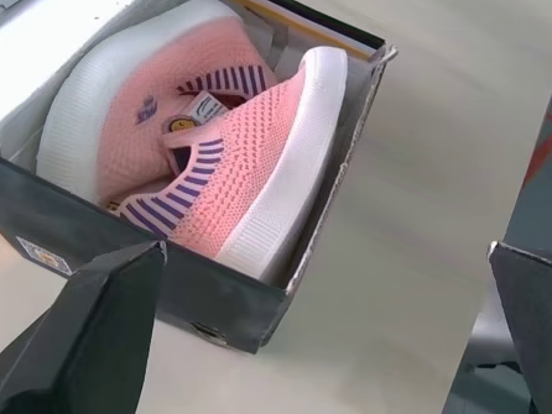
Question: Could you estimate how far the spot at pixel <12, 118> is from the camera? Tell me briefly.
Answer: Measured from the camera, the spot at pixel <12, 118> is 18.2 cm away.

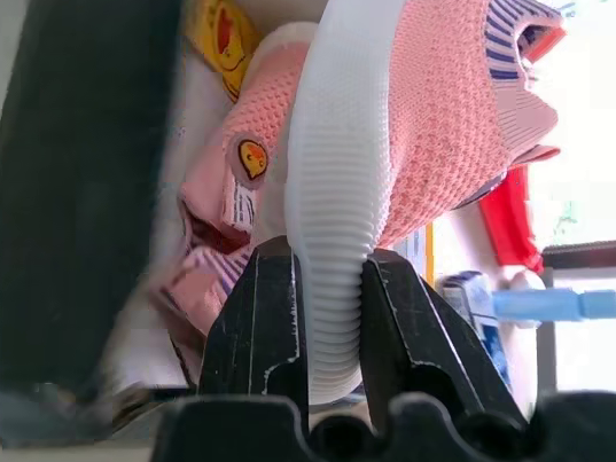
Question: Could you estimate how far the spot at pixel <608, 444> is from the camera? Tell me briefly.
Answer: Measured from the camera, the spot at pixel <608, 444> is 5.4 cm away.

